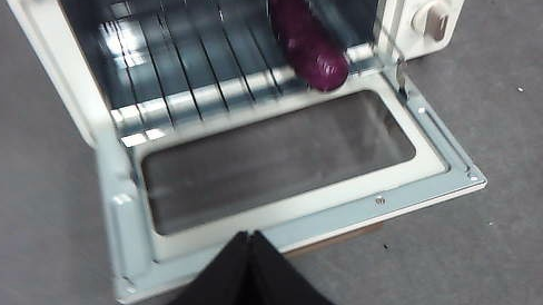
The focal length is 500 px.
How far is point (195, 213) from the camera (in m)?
0.447
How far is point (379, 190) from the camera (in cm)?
39.7
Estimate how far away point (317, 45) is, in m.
0.396
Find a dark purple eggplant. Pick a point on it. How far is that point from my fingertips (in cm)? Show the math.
Where the fingertips would meet: pixel (253, 267), depth ≈ 12.3 cm
Dark purple eggplant: pixel (313, 53), depth ≈ 39.3 cm
Ahead = object depth − fingertip depth = 39.3 − 12.3 = 27.0 cm
Right of the fingertips ≈ 4.9 cm
Down from the fingertips ≈ -10.2 cm
Total distance = √(ahead² + right² + down²) = √(27.0² + 4.9² + (-10.2)²) = 29.3 cm
